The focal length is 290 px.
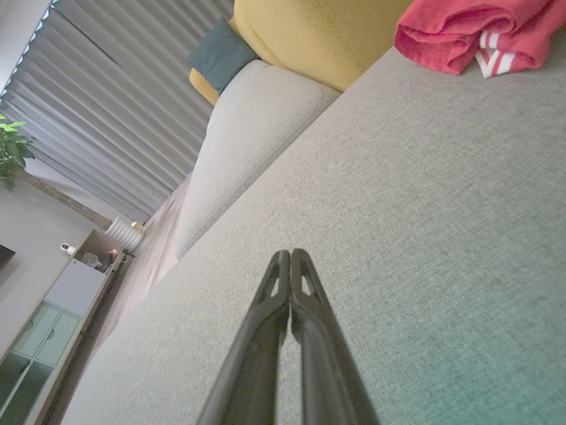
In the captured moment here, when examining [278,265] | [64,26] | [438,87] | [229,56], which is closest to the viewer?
[278,265]

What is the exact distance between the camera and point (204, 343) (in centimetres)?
25.1

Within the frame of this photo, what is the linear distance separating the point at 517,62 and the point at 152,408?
1.279ft

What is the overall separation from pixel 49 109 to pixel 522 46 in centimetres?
431.2

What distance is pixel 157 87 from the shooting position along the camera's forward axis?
3.433 m

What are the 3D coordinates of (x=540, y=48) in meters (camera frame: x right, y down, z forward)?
(0.144, -0.092, 0.161)

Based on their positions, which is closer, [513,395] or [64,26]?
[513,395]

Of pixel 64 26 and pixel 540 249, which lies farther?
pixel 64 26

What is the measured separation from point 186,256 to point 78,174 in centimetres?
404.7

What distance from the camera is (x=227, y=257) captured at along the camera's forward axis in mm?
320

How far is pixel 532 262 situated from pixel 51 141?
4.457 m

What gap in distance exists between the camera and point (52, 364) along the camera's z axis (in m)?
1.859

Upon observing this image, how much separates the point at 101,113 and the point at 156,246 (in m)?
1.876

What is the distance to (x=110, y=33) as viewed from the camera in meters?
3.126

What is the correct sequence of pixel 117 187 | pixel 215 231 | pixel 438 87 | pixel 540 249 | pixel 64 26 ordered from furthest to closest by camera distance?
pixel 117 187, pixel 64 26, pixel 215 231, pixel 438 87, pixel 540 249

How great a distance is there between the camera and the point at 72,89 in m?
3.275

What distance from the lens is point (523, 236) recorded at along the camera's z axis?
12.7cm

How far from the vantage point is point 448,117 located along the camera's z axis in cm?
20.4

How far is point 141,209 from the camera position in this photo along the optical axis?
4.063m

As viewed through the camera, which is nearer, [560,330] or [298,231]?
[560,330]

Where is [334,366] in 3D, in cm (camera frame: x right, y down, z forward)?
(1.1, 3.2, 5.8)

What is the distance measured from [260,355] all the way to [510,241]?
0.130 meters

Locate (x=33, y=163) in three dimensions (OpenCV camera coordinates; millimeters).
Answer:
(-2884, -563, 3372)
